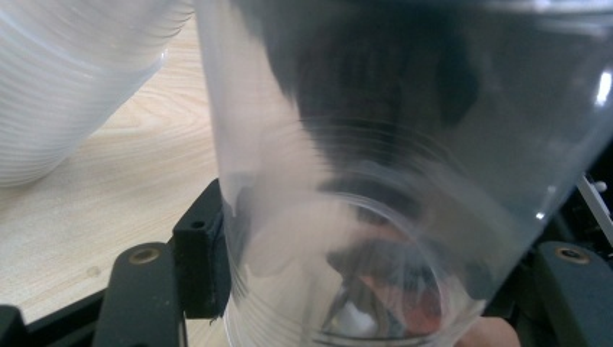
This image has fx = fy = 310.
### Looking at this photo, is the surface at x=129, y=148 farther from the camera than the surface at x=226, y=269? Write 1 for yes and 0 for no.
1

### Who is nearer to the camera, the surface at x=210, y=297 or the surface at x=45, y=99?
the surface at x=210, y=297

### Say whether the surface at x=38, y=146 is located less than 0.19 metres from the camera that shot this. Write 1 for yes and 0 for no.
1

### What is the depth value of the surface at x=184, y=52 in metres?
0.328 metres

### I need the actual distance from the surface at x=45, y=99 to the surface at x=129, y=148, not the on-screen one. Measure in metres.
0.112 metres

